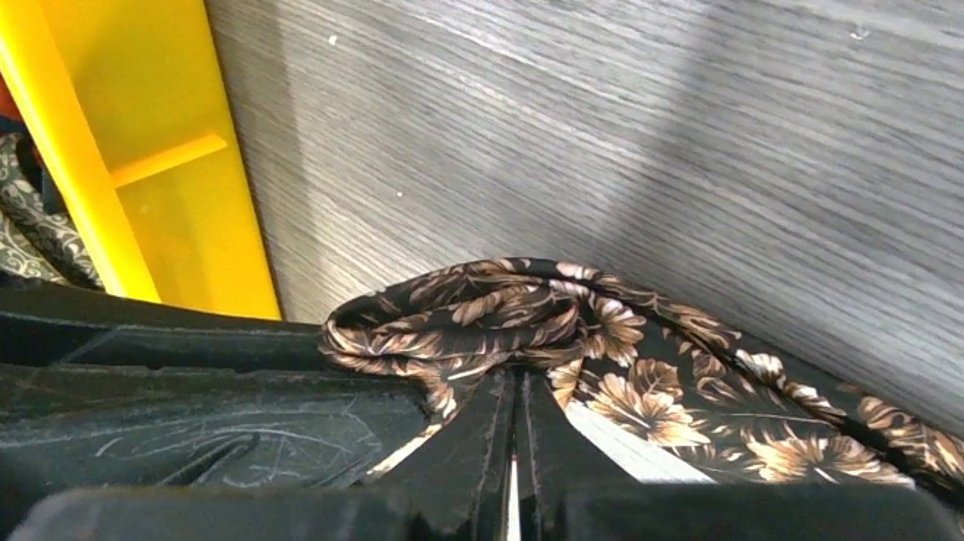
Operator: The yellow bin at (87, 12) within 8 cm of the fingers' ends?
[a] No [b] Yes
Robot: a
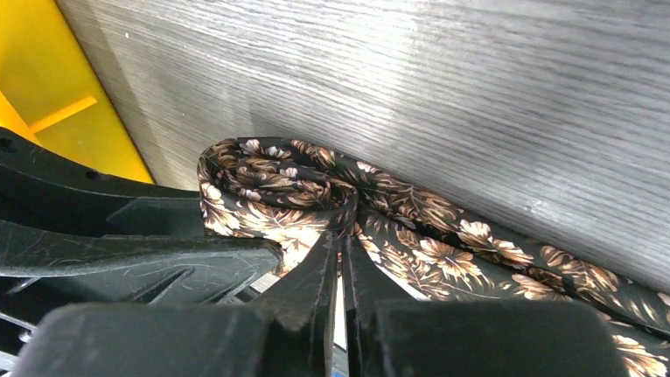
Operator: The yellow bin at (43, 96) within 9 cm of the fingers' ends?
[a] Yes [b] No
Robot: b
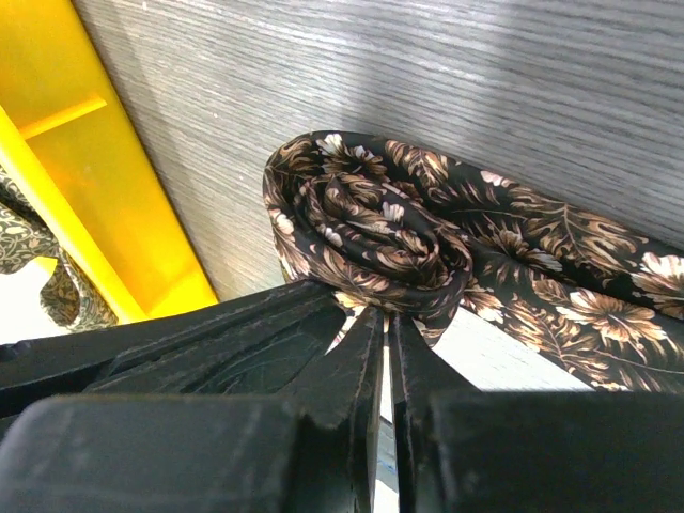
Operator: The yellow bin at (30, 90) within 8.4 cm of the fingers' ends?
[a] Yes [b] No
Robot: b
